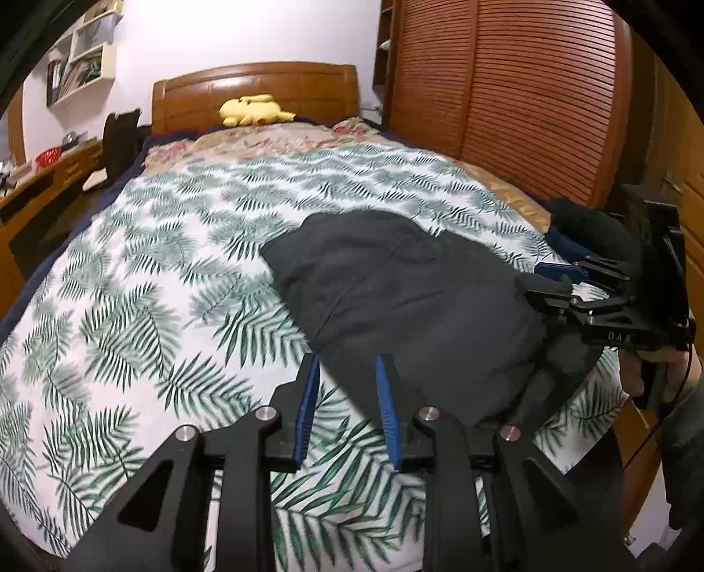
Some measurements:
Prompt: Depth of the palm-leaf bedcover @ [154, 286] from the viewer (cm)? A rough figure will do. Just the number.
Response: 33

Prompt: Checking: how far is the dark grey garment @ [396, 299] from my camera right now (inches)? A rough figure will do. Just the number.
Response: 10

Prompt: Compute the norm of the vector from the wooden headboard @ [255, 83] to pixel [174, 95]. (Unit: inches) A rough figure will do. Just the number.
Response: 22

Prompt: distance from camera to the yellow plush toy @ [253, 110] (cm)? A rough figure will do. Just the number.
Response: 128

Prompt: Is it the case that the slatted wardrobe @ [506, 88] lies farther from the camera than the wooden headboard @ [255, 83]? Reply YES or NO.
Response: NO

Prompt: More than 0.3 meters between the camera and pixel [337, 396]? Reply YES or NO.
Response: NO

